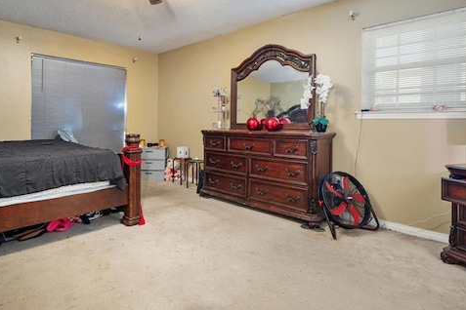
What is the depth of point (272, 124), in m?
3.53
